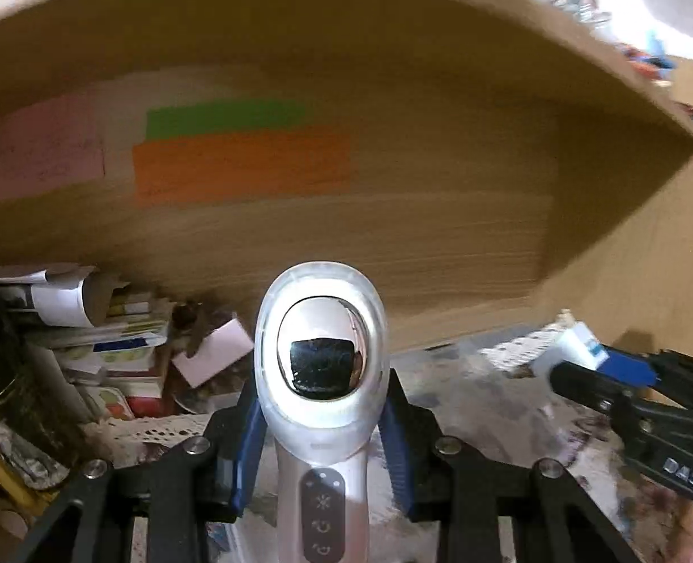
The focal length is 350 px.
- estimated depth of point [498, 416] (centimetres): 33.7
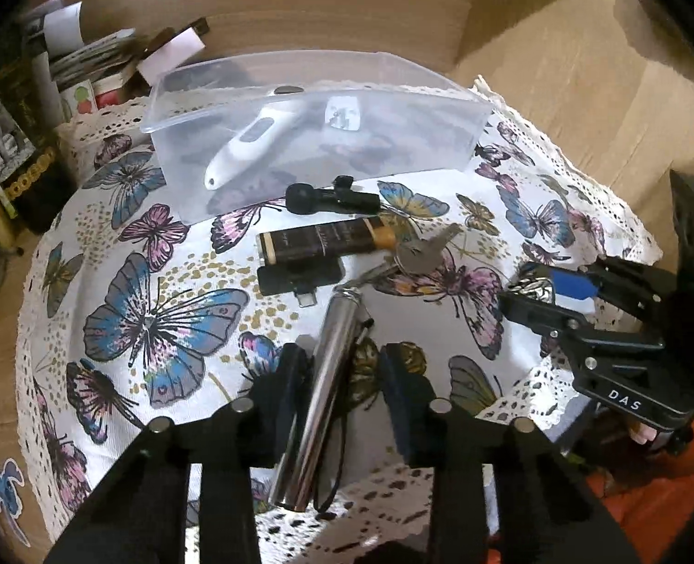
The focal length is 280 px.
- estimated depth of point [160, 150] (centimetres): 10.6
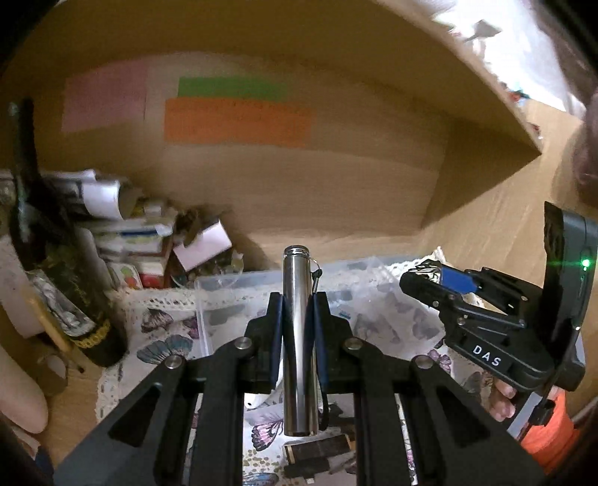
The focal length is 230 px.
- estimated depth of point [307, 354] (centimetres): 9.7
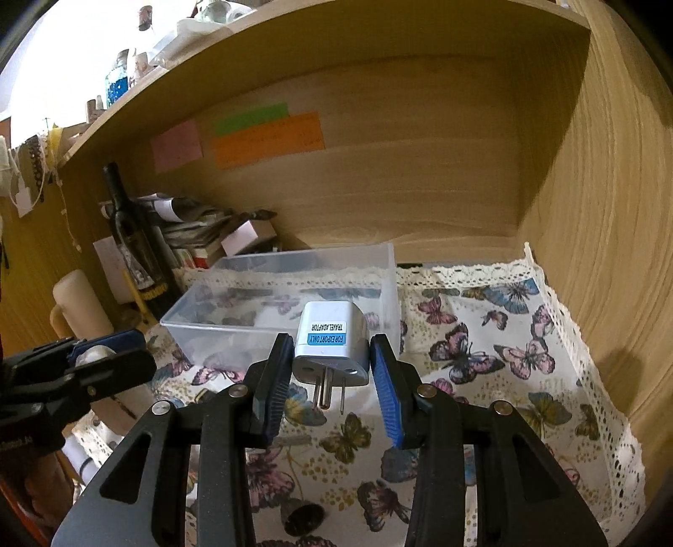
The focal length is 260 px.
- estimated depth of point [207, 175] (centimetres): 43.5
